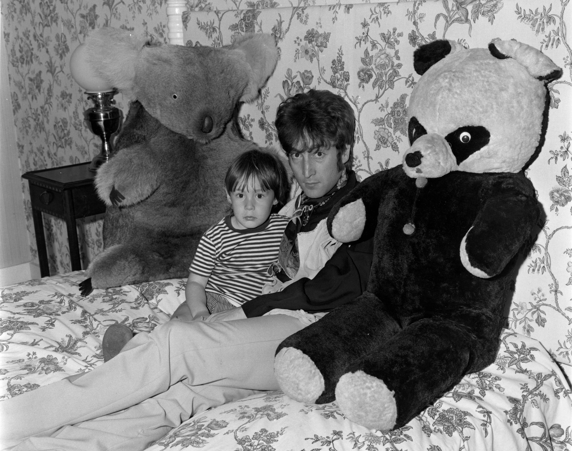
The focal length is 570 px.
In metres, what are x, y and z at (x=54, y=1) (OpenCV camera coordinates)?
(-1.09, -1.05, 2.70)

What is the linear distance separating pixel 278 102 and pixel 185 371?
3.03 feet

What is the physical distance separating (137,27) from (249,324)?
1519mm

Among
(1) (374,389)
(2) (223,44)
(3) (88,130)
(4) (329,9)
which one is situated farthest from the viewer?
(3) (88,130)

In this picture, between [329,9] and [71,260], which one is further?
[71,260]

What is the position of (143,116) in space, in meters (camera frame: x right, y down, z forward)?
(-0.44, -0.34, 1.77)

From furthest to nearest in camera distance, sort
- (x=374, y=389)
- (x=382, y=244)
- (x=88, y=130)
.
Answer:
(x=88, y=130) → (x=382, y=244) → (x=374, y=389)

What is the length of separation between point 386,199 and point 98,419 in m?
0.72

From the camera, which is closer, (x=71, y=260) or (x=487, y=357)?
(x=487, y=357)

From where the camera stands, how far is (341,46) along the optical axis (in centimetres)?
155

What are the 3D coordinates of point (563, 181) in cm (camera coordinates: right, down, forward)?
(58, -9, 120)

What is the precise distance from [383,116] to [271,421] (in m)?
0.83

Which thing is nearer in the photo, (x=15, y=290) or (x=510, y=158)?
(x=510, y=158)

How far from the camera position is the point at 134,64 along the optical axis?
170cm

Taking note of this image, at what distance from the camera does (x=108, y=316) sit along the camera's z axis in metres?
1.55

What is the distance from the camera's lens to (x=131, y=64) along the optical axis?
5.60 feet

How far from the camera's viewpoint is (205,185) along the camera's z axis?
175 centimetres

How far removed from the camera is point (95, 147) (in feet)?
8.75

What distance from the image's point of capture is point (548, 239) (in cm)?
125

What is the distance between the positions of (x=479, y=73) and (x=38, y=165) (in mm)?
2657

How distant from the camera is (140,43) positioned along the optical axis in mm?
1726

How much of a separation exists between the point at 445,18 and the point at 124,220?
111cm

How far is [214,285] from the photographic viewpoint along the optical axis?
1576 millimetres
